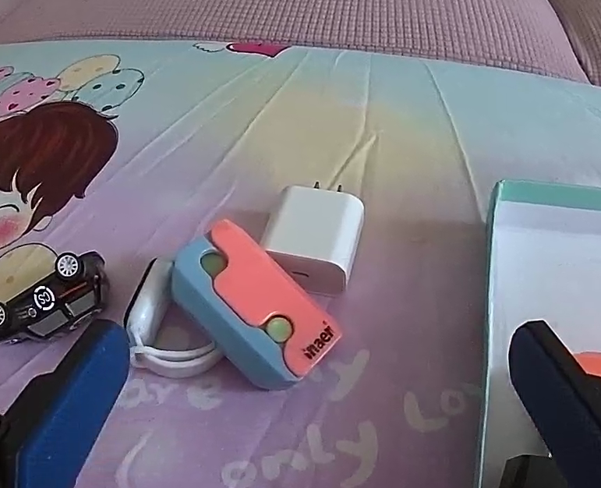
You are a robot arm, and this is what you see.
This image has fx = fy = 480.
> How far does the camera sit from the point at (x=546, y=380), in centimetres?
9.2 cm
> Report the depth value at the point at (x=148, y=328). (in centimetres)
19.0 cm
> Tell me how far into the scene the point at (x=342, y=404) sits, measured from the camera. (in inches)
7.4 in
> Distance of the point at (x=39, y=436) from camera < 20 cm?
yes
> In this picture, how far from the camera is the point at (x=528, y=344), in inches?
4.1 in
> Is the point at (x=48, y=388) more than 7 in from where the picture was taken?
no
